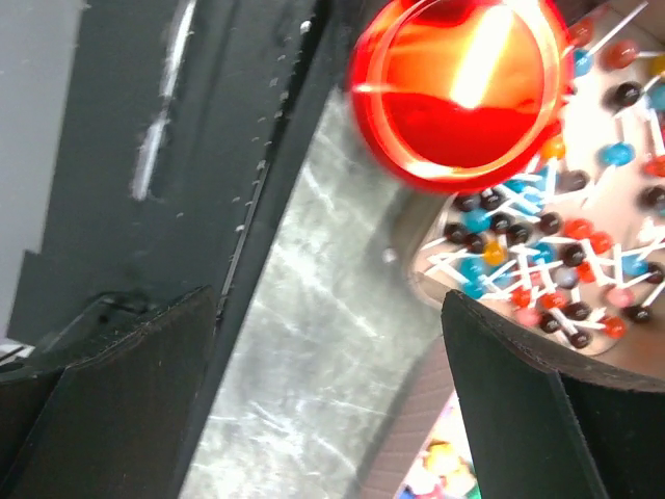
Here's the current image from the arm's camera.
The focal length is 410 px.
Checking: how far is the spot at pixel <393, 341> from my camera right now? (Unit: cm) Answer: 28.1 centimeters.
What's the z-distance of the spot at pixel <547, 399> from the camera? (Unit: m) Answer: 0.072 meters.
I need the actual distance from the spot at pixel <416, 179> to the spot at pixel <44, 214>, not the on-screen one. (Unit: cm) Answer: 23.7 centimeters.
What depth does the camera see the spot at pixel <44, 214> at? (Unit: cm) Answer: 24.6 centimeters.
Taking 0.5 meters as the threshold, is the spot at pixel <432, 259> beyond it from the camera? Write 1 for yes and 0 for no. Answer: 0
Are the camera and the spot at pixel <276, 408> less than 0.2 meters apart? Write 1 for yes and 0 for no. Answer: 0
